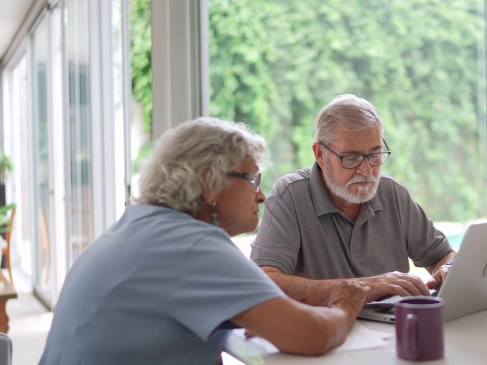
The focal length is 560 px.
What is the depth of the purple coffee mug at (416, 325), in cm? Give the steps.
Edges: (419, 296), (419, 361)
Actual span ~ 10.6 cm
Span in pixels = 361 - 296 = 65 px
Distance = focal length * actual span / span in pixels = 560 * 10.6 / 65 = 91.3 cm
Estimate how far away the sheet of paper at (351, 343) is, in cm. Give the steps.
Edges: (247, 341), (391, 333)
Actual span ~ 26.5 cm
Span in pixels = sqrt((391 - 247)**2 + (341 - 333)**2) = 144 px
Distance = focal length * actual span / span in pixels = 560 * 26.5 / 144 = 103.1 cm
